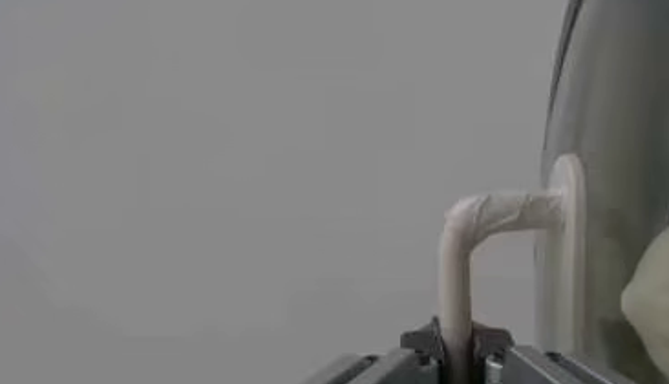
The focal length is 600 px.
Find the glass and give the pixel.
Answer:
(616, 77)

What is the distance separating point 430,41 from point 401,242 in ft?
0.517

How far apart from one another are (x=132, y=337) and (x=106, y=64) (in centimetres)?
20.4

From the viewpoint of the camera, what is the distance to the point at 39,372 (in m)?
0.470

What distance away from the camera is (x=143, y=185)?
1.545 feet

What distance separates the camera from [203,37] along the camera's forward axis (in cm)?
47.4

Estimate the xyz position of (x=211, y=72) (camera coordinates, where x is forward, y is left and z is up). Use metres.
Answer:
(0.472, 0.091, 0.090)

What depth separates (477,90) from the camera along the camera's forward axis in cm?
46.0

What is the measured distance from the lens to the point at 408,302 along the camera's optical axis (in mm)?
457

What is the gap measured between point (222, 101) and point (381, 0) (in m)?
0.144

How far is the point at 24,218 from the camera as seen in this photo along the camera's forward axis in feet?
1.562

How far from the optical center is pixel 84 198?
1.553 feet

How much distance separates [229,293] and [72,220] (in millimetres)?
127

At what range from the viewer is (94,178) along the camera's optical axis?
18.64 inches

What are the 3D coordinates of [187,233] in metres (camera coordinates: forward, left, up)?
(0.468, 0.108, -0.031)

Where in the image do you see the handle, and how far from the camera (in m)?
(461,253), 0.198 m
